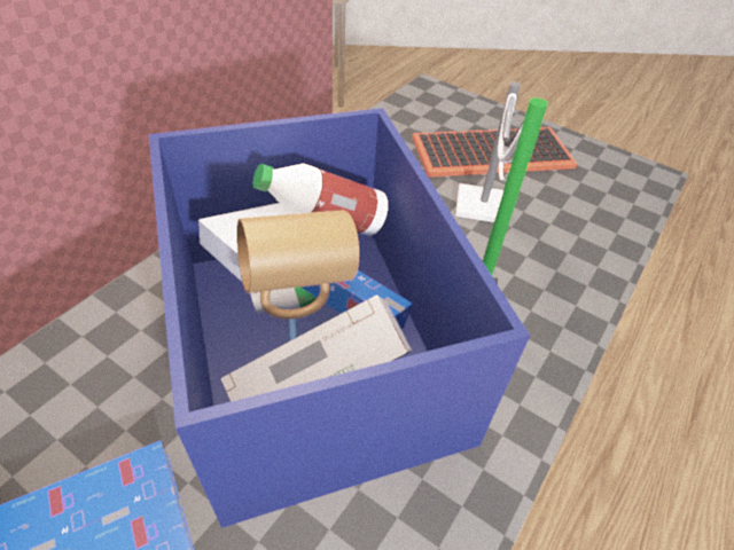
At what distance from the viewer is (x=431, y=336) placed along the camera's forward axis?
681 millimetres

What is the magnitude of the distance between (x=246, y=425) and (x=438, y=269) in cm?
29.2

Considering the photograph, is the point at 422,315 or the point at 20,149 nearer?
the point at 422,315

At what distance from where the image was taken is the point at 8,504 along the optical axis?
1.730 feet

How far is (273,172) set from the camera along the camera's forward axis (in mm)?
637

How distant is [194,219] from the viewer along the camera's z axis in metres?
0.744

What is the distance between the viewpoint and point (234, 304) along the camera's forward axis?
2.466 feet

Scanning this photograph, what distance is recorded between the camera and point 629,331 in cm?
154.1

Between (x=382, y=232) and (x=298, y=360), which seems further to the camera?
(x=382, y=232)

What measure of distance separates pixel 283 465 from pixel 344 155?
16.91 inches

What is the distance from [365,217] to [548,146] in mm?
544

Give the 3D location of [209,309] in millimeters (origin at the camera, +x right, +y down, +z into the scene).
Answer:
(-219, 49, 743)

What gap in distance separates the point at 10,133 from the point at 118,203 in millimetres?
249

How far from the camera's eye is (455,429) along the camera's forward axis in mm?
563

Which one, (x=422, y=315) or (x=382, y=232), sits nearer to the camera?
(x=422, y=315)

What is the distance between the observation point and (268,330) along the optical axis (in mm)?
723

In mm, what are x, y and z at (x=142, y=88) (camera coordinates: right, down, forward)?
(-417, -347, 998)
